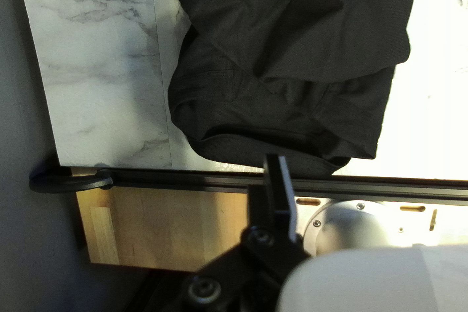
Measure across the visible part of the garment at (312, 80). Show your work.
Real span ~ 21.4 cm
Endpoints: (171, 80), (391, 80)
Span in the image = 391 - 171 = 220 px
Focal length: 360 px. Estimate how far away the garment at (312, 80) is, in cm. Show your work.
Distance = focal length * real span / span in the image = 360 * 21.4 / 220 = 35.0 cm
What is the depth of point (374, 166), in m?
0.408
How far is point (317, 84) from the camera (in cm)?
34.8
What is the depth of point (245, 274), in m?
0.097
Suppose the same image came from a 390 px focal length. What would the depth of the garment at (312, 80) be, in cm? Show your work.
Distance = focal length * real span / span in the image = 390 * 21.4 / 220 = 37.9 cm
